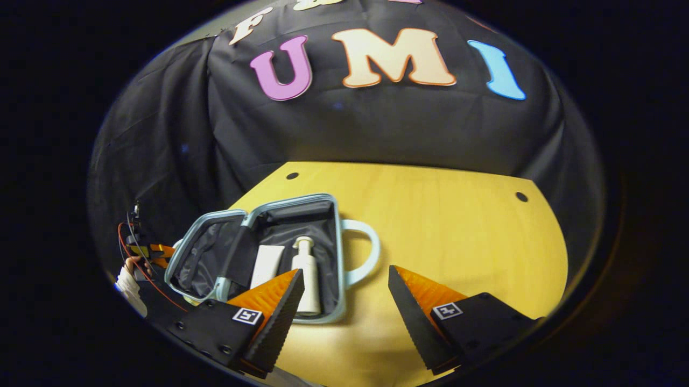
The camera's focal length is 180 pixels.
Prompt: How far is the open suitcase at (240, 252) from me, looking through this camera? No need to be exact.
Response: 314 mm.

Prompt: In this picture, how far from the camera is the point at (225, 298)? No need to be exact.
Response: 213 mm.

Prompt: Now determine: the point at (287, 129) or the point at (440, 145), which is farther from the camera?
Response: The point at (287, 129).

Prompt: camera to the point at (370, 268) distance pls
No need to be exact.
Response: 260 mm.

